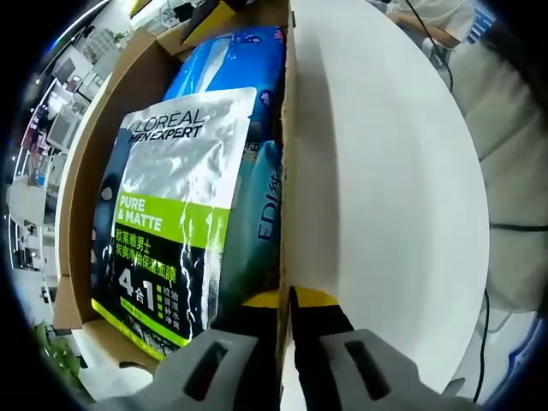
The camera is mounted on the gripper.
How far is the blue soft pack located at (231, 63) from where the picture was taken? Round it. About 10 cm
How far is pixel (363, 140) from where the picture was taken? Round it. About 13 cm
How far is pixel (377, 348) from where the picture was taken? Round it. About 4 cm
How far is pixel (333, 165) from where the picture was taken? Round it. About 13 cm
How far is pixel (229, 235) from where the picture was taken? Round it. About 7 cm
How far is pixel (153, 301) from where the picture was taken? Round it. About 7 cm
